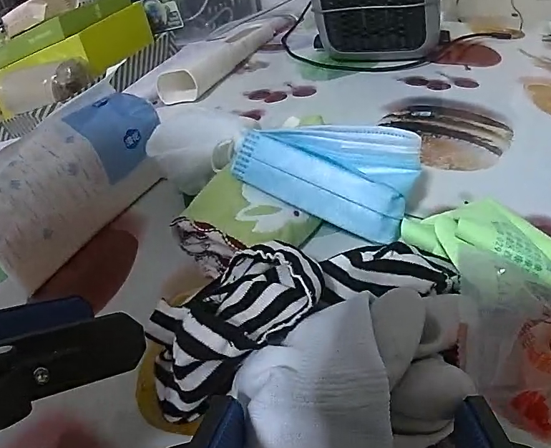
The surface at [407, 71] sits 37.5 cm from the camera.
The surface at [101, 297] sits 23.2 cm from the camera.
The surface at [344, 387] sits 10.6 cm from the camera.
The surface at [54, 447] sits 16.3 cm from the camera.
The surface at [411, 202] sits 22.7 cm from the camera.
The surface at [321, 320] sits 12.4 cm from the camera.
